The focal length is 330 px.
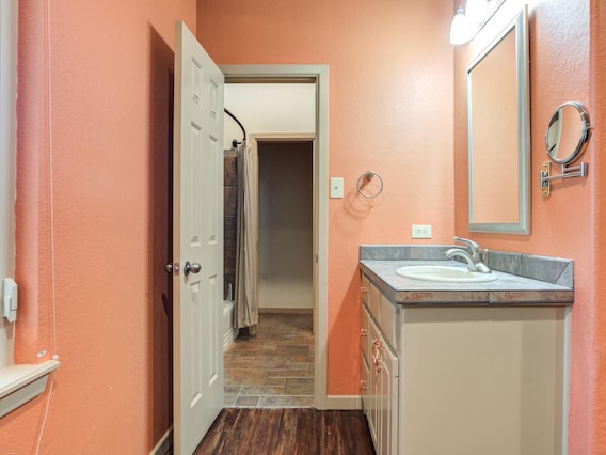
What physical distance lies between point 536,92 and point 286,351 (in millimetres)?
2583

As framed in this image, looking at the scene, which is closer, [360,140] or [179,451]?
[179,451]

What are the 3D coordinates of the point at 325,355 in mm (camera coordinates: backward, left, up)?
(-2019, -143, -779)

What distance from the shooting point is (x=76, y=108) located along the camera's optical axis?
1.06m

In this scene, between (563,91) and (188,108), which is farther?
(188,108)

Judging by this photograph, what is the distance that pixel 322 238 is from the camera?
2.02m

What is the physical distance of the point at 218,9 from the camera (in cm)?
208

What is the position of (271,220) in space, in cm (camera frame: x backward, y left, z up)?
(-434, 40, 9)

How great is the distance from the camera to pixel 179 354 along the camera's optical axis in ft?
4.82

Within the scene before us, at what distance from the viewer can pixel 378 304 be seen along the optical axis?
1469 mm

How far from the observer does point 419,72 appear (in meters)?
2.01

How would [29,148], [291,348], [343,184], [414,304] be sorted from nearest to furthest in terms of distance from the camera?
[29,148]
[414,304]
[343,184]
[291,348]

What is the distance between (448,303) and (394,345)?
0.24 m

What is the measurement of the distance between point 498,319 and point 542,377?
9.6 inches

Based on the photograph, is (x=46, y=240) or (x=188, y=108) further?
(x=188, y=108)

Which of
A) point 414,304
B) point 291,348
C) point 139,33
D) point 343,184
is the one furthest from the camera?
point 291,348

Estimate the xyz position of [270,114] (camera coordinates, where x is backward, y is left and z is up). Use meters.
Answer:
(-3.51, 0.34, 1.18)

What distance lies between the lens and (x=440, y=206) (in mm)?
2027

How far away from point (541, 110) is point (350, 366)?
1.64 meters

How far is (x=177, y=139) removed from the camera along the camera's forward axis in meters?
1.45

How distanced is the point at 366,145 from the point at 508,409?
149 centimetres

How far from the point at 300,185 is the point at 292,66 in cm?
234

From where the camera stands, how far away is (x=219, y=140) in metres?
1.96
